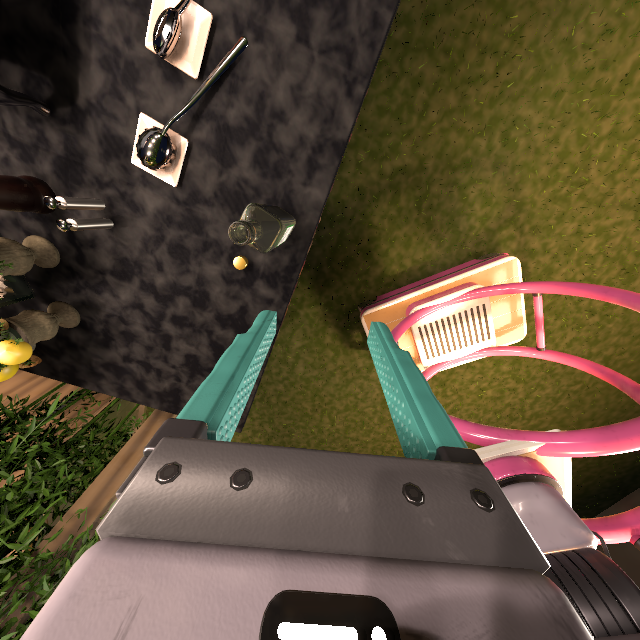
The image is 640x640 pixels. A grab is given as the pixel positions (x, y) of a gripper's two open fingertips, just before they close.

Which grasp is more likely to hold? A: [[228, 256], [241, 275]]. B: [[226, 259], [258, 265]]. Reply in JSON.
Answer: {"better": "B", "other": "slips"}

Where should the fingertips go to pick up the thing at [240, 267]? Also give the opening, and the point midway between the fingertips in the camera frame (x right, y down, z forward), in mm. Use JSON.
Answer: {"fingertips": [[235, 251], [248, 271]], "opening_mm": 53, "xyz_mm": [-188, -141, 579]}

